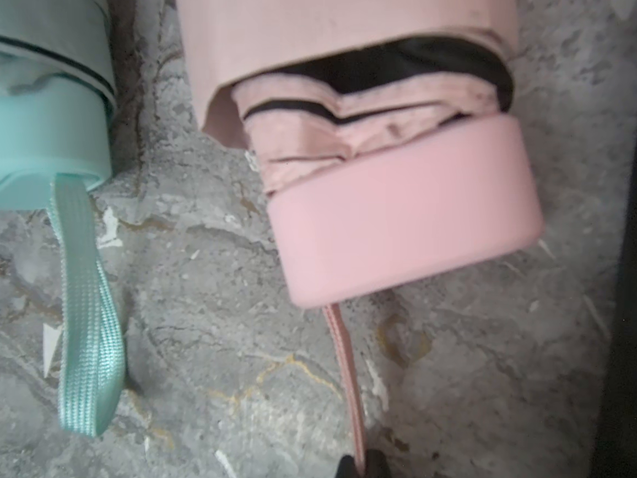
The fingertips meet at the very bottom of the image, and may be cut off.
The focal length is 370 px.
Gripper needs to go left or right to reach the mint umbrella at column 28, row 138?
left
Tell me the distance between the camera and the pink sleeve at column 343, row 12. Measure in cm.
about 6.3 centimetres
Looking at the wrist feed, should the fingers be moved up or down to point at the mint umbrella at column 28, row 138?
up
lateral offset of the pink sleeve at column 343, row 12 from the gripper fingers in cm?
0.5 centimetres left
